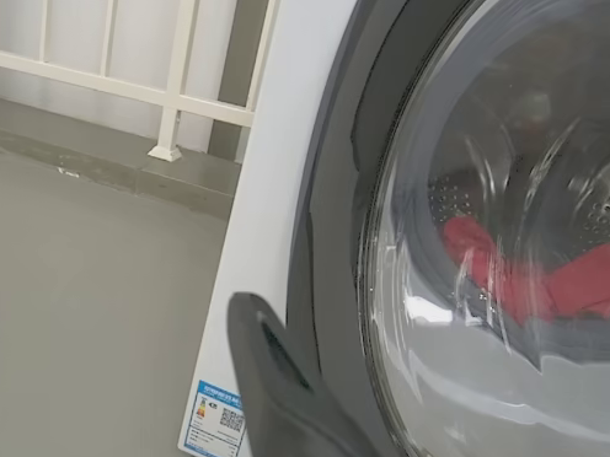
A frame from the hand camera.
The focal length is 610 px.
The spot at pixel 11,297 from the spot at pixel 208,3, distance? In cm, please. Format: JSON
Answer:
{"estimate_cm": 66.3}
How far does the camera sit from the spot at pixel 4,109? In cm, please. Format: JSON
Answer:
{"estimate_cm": 131.1}
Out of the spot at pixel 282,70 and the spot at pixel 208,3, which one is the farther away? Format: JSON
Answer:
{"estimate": "spot at pixel 208,3"}
